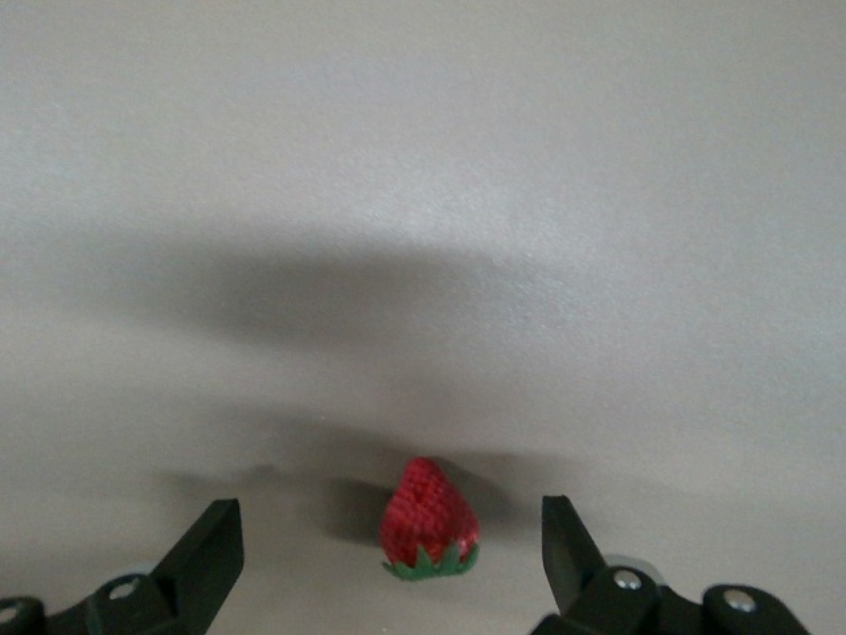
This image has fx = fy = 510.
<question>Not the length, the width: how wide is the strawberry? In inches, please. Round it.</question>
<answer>Roughly 1 in.</answer>
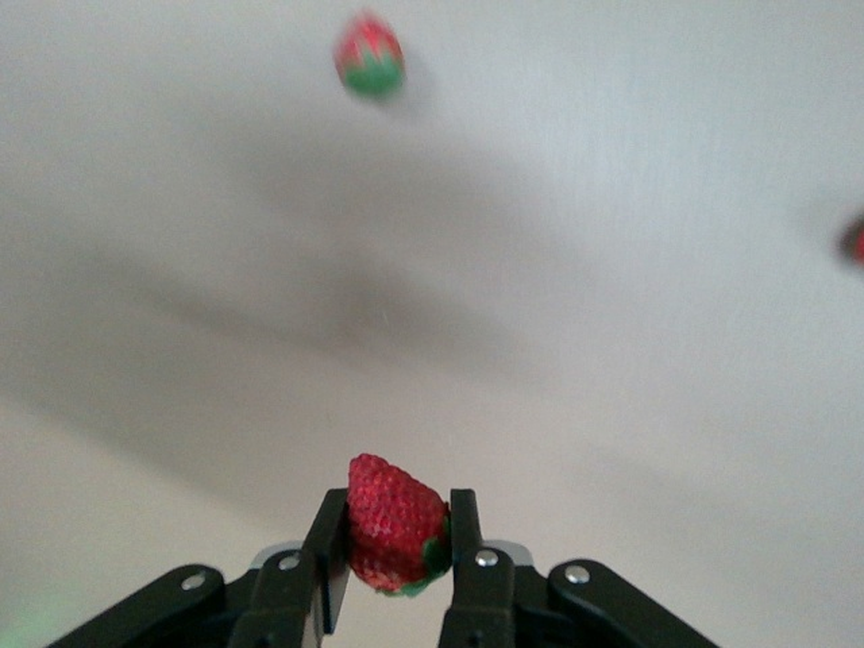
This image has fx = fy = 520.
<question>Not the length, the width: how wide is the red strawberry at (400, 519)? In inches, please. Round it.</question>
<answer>Roughly 1 in.</answer>
